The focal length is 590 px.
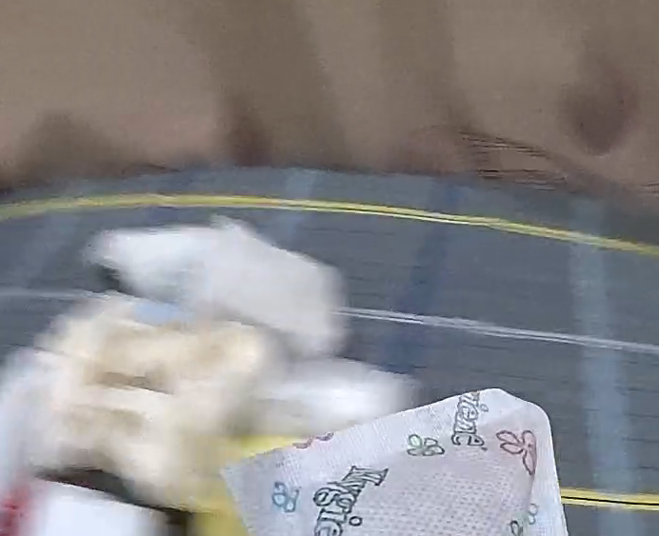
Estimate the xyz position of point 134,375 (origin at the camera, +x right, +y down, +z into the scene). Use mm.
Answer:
(-76, 37, 215)

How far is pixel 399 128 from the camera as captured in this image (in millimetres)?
437

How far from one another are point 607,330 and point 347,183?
0.723ft

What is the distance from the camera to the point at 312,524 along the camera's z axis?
0.327 ft

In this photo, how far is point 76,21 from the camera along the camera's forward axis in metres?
0.44

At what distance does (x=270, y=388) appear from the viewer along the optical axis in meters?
0.22

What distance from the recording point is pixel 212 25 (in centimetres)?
41.9

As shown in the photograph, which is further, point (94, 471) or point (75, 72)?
point (75, 72)

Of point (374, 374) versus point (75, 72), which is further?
point (75, 72)

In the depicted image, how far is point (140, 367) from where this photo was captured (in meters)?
0.22

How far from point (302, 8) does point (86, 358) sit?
286 millimetres

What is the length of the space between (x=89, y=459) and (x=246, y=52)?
1.062ft

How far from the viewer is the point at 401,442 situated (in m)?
0.12

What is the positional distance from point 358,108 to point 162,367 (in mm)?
278

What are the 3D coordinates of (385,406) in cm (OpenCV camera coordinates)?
(2.2, 5.6, 23.1)

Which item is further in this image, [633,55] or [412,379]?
[633,55]

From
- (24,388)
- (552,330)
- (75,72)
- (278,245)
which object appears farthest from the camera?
(75,72)

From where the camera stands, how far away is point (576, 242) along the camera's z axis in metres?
0.38

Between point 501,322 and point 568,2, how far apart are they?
0.23 m

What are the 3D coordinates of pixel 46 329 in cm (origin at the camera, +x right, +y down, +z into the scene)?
(-18.7, 2.9, 35.3)

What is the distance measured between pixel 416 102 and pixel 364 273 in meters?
0.15

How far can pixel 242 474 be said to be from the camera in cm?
11.1

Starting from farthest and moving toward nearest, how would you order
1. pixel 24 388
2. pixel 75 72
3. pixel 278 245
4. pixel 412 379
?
pixel 75 72 > pixel 278 245 > pixel 412 379 > pixel 24 388
